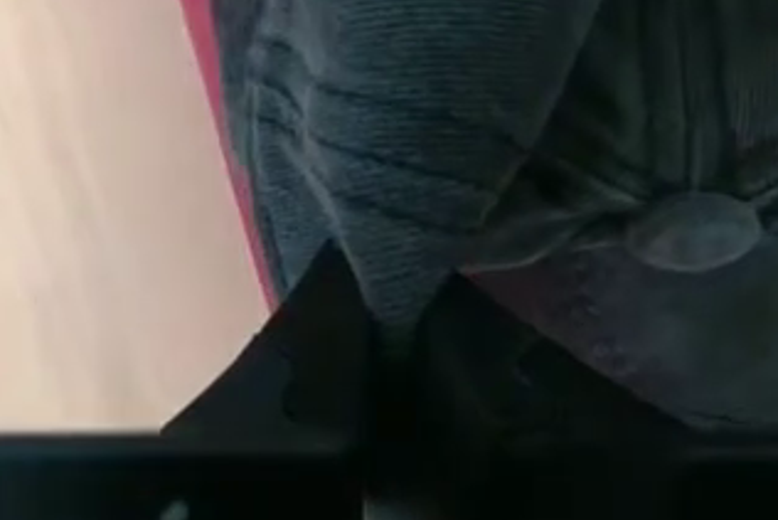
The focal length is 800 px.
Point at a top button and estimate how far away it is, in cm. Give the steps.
Pixel: (695, 227)
Edge pixels: (626, 232), (761, 232)
Size in pixels = 761 - 626 = 135 px
Actual size ≈ 2.4 cm
Depth = focal length * actual size / size in pixels = 800 * 2.4 / 135 = 14.2 cm
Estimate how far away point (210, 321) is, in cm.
20.6
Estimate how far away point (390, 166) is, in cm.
9.2
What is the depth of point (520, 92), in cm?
9.5
